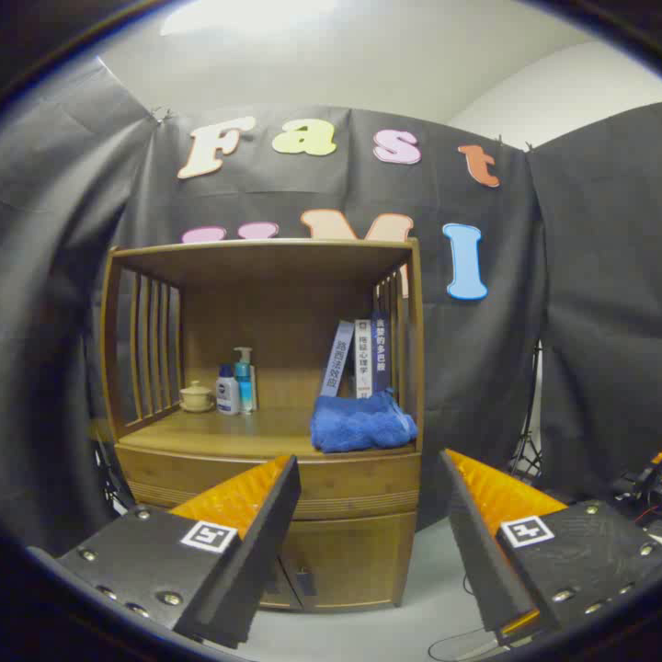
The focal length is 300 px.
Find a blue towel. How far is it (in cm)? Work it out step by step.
Position in the image: (357, 424)
Edges: (311, 426), (410, 417)
Span in pixels = sqrt((410 - 311)^2 + (426 - 417)^2) = 99 px
Physical span: about 16.0 cm
Distance = focal length * physical span / span in pixels = 300 * 16.0 / 99 = 48.5 cm
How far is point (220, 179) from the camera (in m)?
0.752
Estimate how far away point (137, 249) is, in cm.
39.0
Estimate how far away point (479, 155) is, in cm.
100.2
